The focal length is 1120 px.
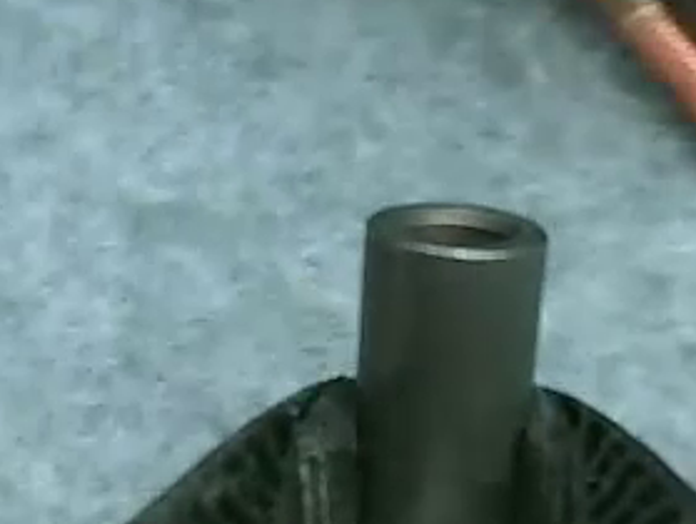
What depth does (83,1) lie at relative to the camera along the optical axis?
8.08 inches

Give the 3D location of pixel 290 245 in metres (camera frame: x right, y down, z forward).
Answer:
(-0.010, -0.003, 0.194)

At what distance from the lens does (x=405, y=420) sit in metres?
0.107

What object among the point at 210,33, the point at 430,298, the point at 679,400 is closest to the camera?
the point at 430,298

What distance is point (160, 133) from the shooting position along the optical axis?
201 mm

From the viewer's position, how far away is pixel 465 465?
0.352 feet

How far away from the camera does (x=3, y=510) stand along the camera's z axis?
0.209 metres

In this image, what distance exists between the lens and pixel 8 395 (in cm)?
20.9

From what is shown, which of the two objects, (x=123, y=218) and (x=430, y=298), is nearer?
(x=430, y=298)

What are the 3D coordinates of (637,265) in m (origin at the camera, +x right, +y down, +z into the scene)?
(0.046, 0.001, 0.177)

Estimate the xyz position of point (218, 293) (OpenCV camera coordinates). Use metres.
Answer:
(-0.022, 0.005, 0.198)

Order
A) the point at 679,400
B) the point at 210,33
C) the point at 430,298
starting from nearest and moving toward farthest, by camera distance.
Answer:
1. the point at 430,298
2. the point at 679,400
3. the point at 210,33

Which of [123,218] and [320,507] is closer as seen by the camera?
[320,507]

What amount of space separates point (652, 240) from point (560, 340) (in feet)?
0.073

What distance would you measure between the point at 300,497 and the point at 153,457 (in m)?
0.098

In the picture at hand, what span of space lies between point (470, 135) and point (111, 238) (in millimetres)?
66

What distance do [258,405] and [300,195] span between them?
0.036 metres

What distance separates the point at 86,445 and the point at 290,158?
61mm

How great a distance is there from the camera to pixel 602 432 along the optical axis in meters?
0.113

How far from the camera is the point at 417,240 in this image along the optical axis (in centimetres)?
10.6

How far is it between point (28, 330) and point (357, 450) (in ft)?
0.363

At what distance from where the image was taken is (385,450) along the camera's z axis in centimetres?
10.9
